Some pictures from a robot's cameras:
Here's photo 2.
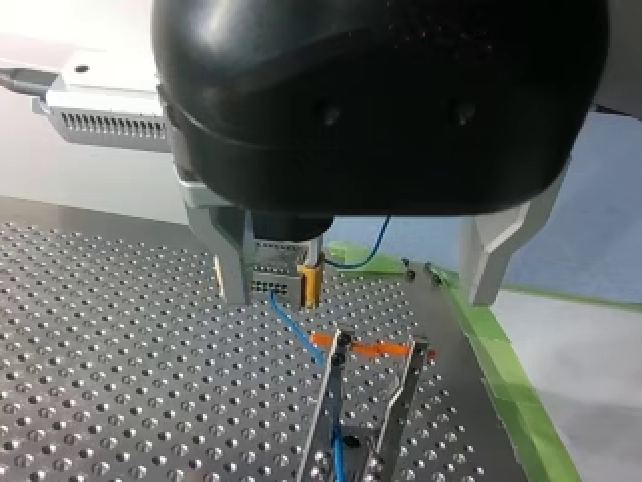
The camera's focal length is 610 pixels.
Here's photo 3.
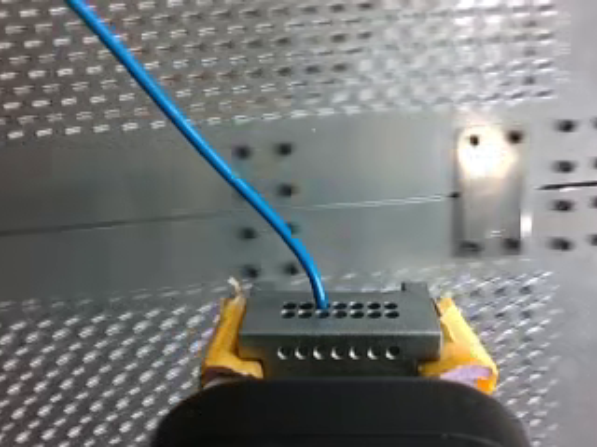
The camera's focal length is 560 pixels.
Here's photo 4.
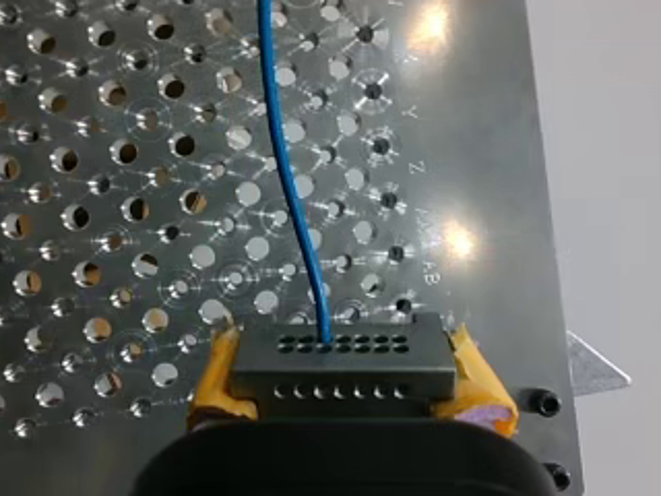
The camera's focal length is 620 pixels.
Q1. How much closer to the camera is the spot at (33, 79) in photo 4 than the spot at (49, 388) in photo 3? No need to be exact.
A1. 9 inches

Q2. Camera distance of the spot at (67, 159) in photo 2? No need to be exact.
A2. Approx. 41 inches

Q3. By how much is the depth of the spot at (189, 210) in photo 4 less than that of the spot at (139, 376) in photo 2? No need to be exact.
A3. 7 inches

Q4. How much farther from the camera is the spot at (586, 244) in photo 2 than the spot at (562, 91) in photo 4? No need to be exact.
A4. 22 inches

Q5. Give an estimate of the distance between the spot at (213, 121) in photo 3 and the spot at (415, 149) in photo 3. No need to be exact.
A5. Approx. 6 inches

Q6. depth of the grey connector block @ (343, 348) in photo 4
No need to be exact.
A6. Approx. 5 inches

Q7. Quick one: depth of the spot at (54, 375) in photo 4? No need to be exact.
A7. Approx. 9 inches

